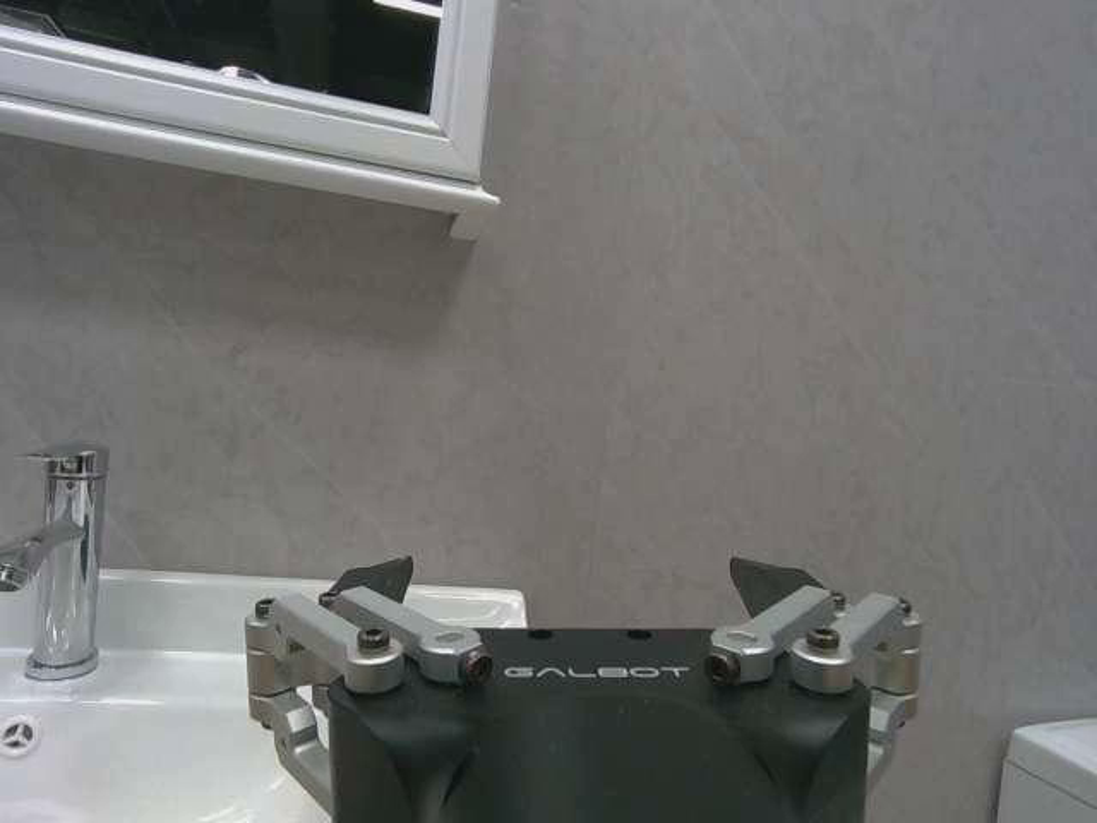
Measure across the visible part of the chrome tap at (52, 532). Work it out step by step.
True span ~ 19.6 cm
Endpoints: (44, 679), (57, 445)
Apparent span = sqrt((57 - 44)**2 + (679 - 445)**2) = 234 px
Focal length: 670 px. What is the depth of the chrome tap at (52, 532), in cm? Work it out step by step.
Depth = focal length * true span / apparent span = 670 * 19.6 / 234 = 56.1 cm
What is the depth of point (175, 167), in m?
0.635
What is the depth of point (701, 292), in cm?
76.9
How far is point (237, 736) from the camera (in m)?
0.533
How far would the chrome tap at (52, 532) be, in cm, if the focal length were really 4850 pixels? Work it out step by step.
Depth = focal length * true span / apparent span = 4850 * 19.6 / 234 = 406.2 cm
